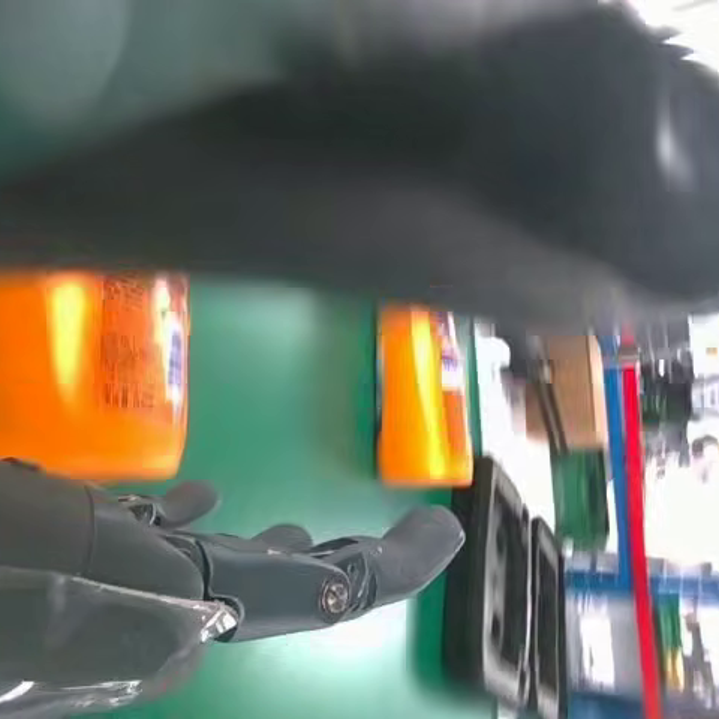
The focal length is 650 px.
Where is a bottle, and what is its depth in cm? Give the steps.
Position in the image: (423, 430)
Edge pixels: (379, 396), (465, 396)
Size in the image = 465 - 379 = 86 px
True size ≈ 7.9 cm
Distance = focal length × true size / size in the image = 650 × 7.9 / 86 = 59.7 cm
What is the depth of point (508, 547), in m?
0.811
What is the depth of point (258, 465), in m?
0.432
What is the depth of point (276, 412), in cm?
45.3
